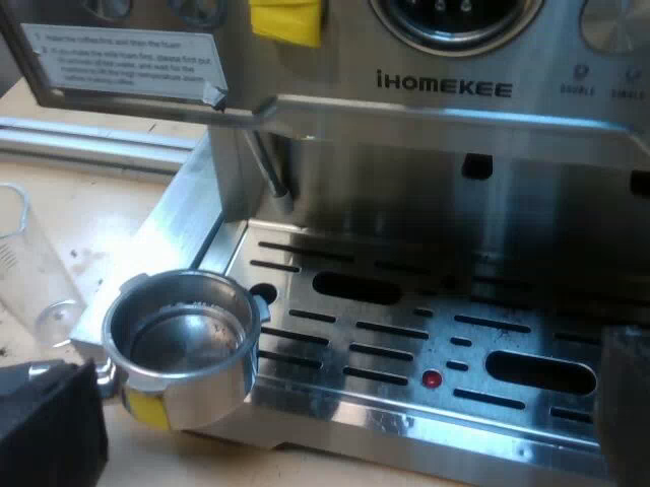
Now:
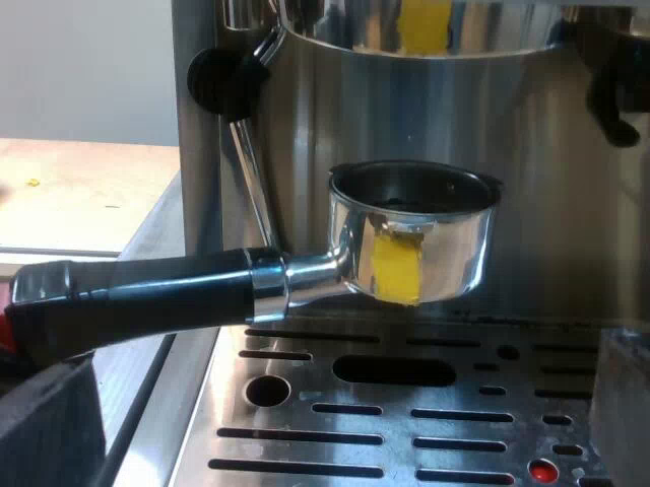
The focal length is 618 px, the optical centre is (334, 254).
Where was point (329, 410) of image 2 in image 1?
[300, 315]
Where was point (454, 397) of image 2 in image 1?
[392, 314]
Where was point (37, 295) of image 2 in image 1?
moved
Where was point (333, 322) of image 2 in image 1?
[325, 240]
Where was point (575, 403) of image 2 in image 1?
[483, 329]
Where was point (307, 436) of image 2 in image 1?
[279, 332]
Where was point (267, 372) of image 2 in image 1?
[265, 280]
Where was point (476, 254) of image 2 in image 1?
moved
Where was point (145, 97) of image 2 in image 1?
out of view
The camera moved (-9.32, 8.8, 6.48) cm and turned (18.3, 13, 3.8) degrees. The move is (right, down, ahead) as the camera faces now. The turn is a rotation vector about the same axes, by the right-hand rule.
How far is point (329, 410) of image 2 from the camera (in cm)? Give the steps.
Same point in image 1: (300, 315)
Lens distortion: small
With the camera's turn undone = (300, 315) rotated by (-18.3, -13, -3.8) degrees = (156, 544)
Shift in x = 156 − 329 = -173 px
Pixels from centre = 156 − 334 = -178 px
Depth = (focal length × move right − pixels from centre × move ahead) / shift = (618 × (-9.32) − (-178) × 6.48) / (-173) = (-5759.76 − (-1153.44)) / (-173) = -4606.32 / (-173) = 26.6 cm
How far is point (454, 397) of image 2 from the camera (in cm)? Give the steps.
Same point in image 1: (392, 314)
Lens distortion: small
With the camera's turn undone = (392, 314) rotated by (-18.3, -13, -3.8) degrees = (260, 529)
Shift in x = 260 − 454 = -194 px
Pixels from centre = 260 − 334 = -74 px
Depth = (focal length × move right − pixels from centre × move ahead) / shift = (618 × (-9.32) − (-74) × 6.48) / (-194) = (-5759.76 − (-479.52)) / (-194) = -5280.24 / (-194) = 27.2 cm
